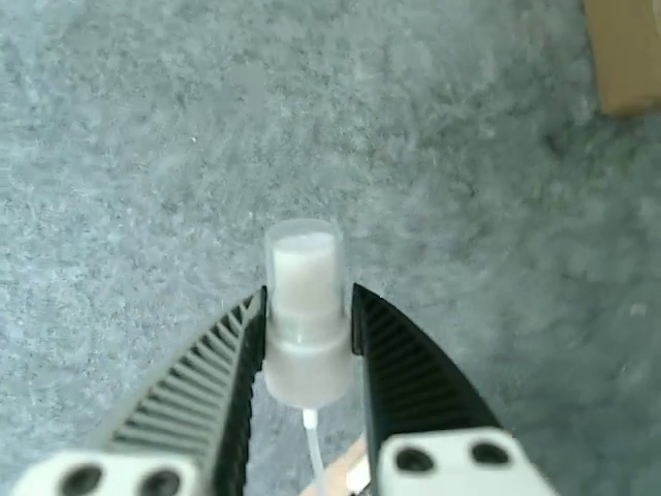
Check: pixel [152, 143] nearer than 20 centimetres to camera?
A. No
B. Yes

A

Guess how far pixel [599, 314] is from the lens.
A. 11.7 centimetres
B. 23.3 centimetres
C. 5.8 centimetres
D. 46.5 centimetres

B

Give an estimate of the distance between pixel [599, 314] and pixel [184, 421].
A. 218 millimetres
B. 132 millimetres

A

